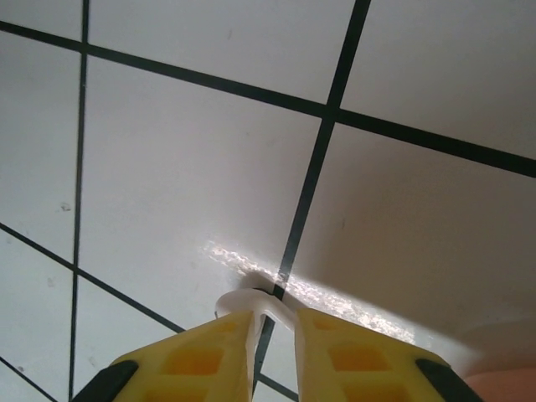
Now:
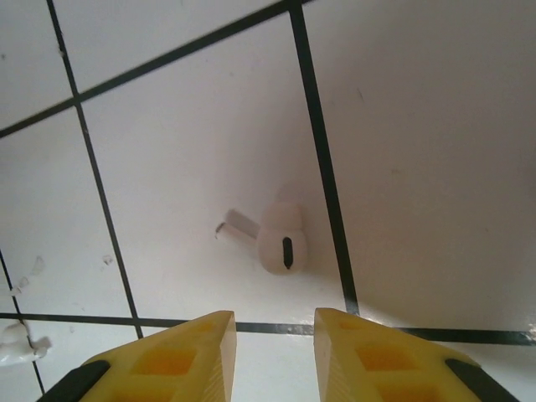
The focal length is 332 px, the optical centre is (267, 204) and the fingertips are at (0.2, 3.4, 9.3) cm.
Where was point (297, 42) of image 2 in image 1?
[316, 148]
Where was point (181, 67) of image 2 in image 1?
[204, 94]
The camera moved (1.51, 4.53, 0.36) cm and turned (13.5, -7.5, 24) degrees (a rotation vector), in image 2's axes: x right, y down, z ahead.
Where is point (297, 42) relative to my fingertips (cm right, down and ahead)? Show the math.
In image 1: (316, 148)
Lens distortion: small
With the camera's turn undone = (316, 148) rotated by (-13.5, 7.5, -24) degrees = (348, 200)
Disparity in y = 200 - 42 = 158 px
Pixels from centre = 200 - 204 = -4 px
Depth = (focal length · move down - pixels from centre · move ahead) / disparity = (332 · 4.53 - (-4) · 0.36) / 158 = (1503.96 - (-1.44)) / 158 = 1505.4 / 158 = 9.5 cm
Right of the camera = (x - centre x) · depth / focal length = (297 - 267) · 9.5 / 332 = 0.9 cm
Down from the camera = (y - centre y) · depth / focal length = (42 - 204) · 9.5 / 332 = -4.6 cm
From the fingertips = (right, down, depth) - fingertips = (0.9, -4.6, 9.5) - (0.2, 3.4, 9.3) = (0.7, -8.0, 0.2) cm
Between the fingers? no
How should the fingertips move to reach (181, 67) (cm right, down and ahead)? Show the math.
In image 1: (204, 94)
Lens distortion: small
With the camera's turn undone = (204, 94) rotated by (-13.5, 7.5, -24) degrees = (228, 199)
Disparity in y = 199 - 67 = 132 px
Pixels from centre = 199 - 204 = -5 px
Depth = (focal length · move down - pixels from centre · move ahead) / disparity = (332 · 4.53 - (-5) · 0.36) / 132 = (1503.96 - (-1.8)) / 132 = 1505.76 / 132 = 11.4 cm
Right of the camera = (x - centre x) · depth / focal length = (181 - 267) · 11.4 / 332 = -3.0 cm
Down from the camera = (y - centre y) · depth / focal length = (67 - 204) · 11.4 / 332 = -4.7 cm
From the fingertips = (right, down, depth) - fingertips = (-3.0, -4.7, 11.4) - (0.2, 3.4, 9.3) = (-3.2, -8.1, 2.1) cm
Between the fingers? no
